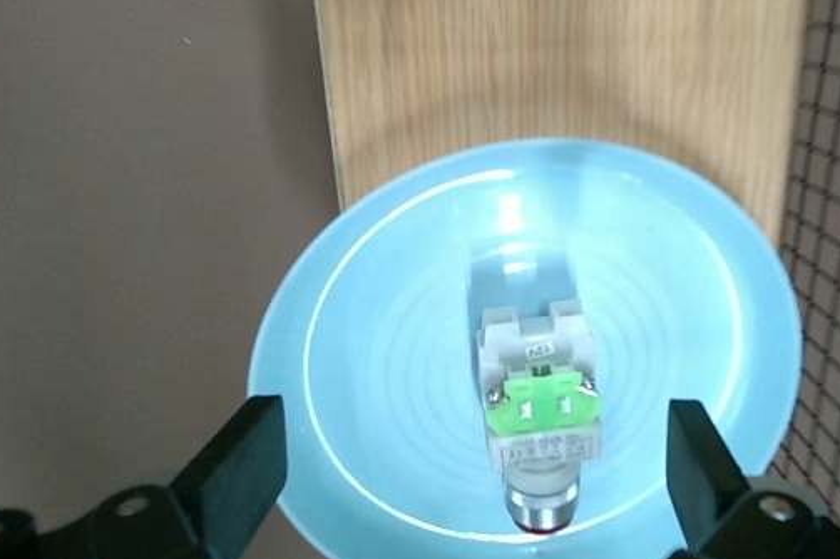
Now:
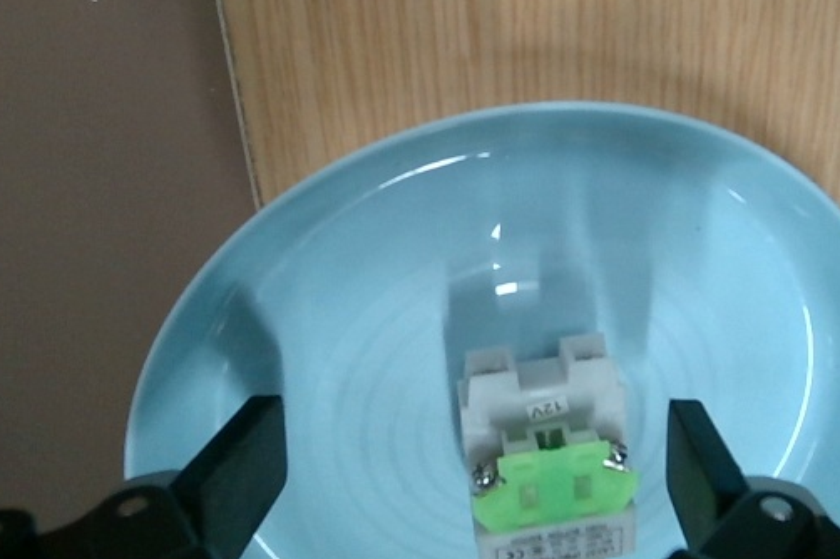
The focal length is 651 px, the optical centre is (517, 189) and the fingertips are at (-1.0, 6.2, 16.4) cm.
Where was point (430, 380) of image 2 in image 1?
[456, 332]
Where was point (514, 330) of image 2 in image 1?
[518, 297]
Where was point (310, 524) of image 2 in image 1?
[365, 444]
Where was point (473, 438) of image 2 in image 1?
[487, 370]
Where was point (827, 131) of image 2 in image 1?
[746, 159]
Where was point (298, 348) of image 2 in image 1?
[365, 306]
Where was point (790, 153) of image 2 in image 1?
[719, 175]
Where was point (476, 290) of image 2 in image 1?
[490, 267]
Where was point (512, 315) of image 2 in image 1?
[516, 287]
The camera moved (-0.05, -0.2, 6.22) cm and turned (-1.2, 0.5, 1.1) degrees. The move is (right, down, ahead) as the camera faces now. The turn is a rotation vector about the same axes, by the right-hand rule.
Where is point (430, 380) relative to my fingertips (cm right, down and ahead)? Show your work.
In image 1: (456, 332)
Lens distortion: small
With the camera's turn undone = (456, 332) rotated by (1.2, -0.5, -1.1) degrees = (453, 319)
Parallax in y = 319 - 380 = -61 px
Pixels from centre = 319 - 189 = 130 px
Depth = (focal length · move down - pixels from centre · move ahead) / parallax = (651 · (-0.2) - 130 · 6.22) / (-61) = (-130.2 - 808.6) / (-61) = -938.8 / (-61) = 15.4 cm
Right of the camera = (x - centre x) · depth / focal length = (430 - 517) · 15.4 / 651 = -2.1 cm
Down from the camera = (y - centre y) · depth / focal length = (380 - 189) · 15.4 / 651 = 4.5 cm
From the fingertips = (right, down, depth) - fingertips = (-2.1, 4.5, 15.4) - (-1.0, 6.2, 16.4) = (-1.1, -1.7, -1.0) cm
Between the fingers? maybe
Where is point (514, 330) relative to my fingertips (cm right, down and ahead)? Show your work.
In image 1: (518, 297)
Lens distortion: small
With the camera's turn undone = (518, 297) rotated by (1.2, -0.5, -1.1) degrees = (514, 283)
Parallax in y = 283 - 330 = -47 px
Pixels from centre = 283 - 189 = 94 px
Depth = (focal length · move down - pixels from centre · move ahead) / parallax = (651 · (-0.2) - 94 · 6.22) / (-47) = (-130.2 - 584.68) / (-47) = -714.88 / (-47) = 15.2 cm
Right of the camera = (x - centre x) · depth / focal length = (514 - 517) · 15.2 / 651 = -0.1 cm
Down from the camera = (y - centre y) · depth / focal length = (330 - 189) · 15.2 / 651 = 3.3 cm
From the fingertips = (right, down, depth) - fingertips = (-0.1, 3.3, 15.2) - (-1.0, 6.2, 16.4) = (0.9, -2.9, -1.2) cm
Between the fingers? no
